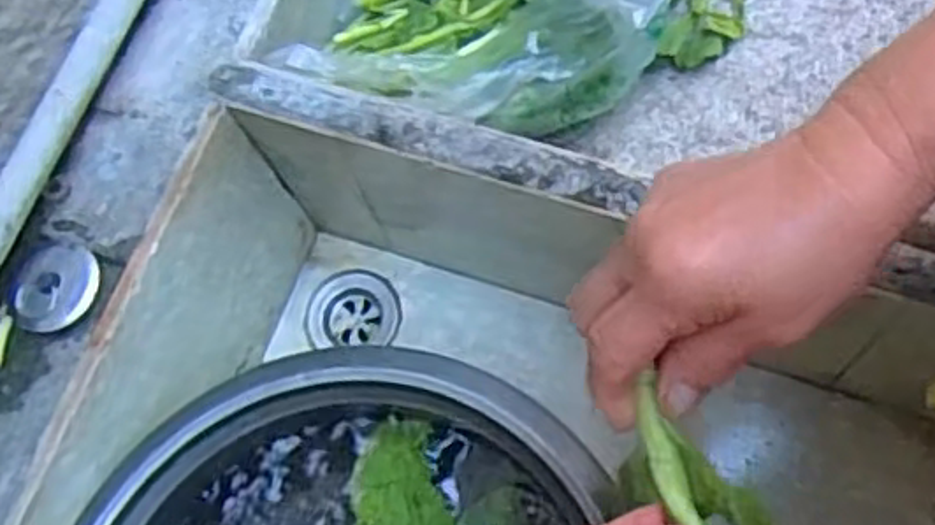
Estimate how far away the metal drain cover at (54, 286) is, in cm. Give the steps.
Opposite edges: (56, 238), (55, 334)
Physical size ≈ 4.8 cm
Size in the image = √((56 - 55)² + (334 - 238)²) = 96 px
Focal length ≈ 1010 px
Depth = focal length · physical size / size in the image = 1010 · 4.8 / 96 = 50.5 cm
